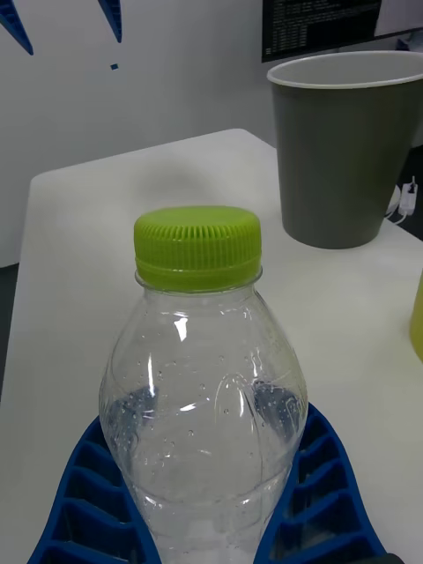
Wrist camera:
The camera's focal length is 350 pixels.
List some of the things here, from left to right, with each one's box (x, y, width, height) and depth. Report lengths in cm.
black monitor: [262, 0, 161, 62], 137.8 cm
gray paper cup: [268, 51, 155, 198], 39.0 cm
white cable connector: [394, 176, 25, 49], 190.2 cm

